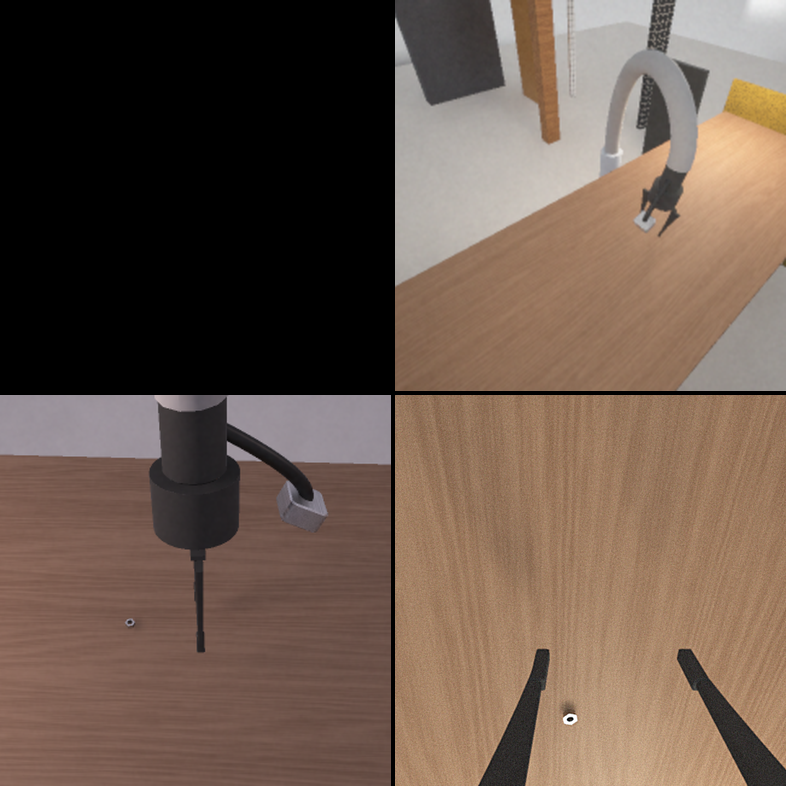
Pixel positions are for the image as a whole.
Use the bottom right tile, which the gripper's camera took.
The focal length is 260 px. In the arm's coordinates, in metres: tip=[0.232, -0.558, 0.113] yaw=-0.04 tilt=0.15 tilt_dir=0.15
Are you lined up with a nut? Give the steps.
Nut: at (568, 717)
Spot straight below the gripper: (601, 626)
Gap right in the picture ≈ -0.025 m
Gap up in the picture ≈ -0.079 m
Picture right, in the arm's axes = (cos(yaw), sin(yaw)) = (cos(-0.04), sin(-0.04)) = (0.999, -0.040)
Picture up, in the arm's axes = (-sin(yaw), cos(yaw)) = (0.040, 0.999)
Move = gap right × picture right + gap up × picture up = -0.025 × (0.999, -0.040) + (-0.079) × (0.040, 0.999) = (-0.028, -0.078) m
New position = tip + move = (0.232, -0.558) + (-0.028, -0.078) = (0.204, -0.636) m
Distance to move = √((-0.028)² + (-0.078)²) = 0.083 m
Lined up (within 0.02 m)? 0.083 ≥ 0.02, so no
